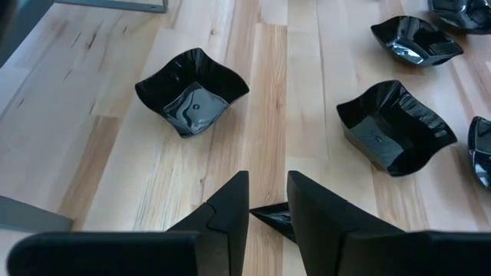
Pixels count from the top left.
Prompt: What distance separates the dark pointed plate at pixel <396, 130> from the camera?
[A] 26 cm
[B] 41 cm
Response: A

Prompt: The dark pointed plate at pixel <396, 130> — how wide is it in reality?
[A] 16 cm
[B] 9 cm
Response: B

